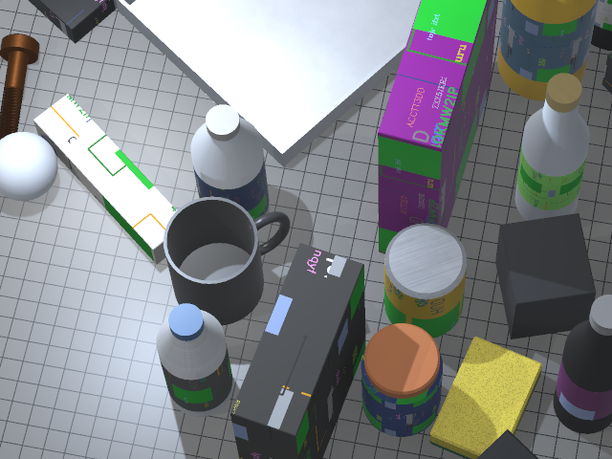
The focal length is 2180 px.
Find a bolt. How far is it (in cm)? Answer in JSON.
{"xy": [15, 77], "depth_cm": 213.5}
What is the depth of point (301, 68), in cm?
215.8
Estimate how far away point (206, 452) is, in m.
2.005
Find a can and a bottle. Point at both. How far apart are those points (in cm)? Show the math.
Can: at (425, 278), depth ≈ 194.8 cm
Bottle: at (195, 360), depth ≈ 190.1 cm
Difference in the image plane ≈ 21.5 cm
Depth difference = 194.8 - 190.1 = 4.7 cm
Distance = sqrt(difference in the image plane^2 + depth difference^2) = sqrt(21.5^2 + 4.7^2) = 22.0 cm
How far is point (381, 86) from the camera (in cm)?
215.0
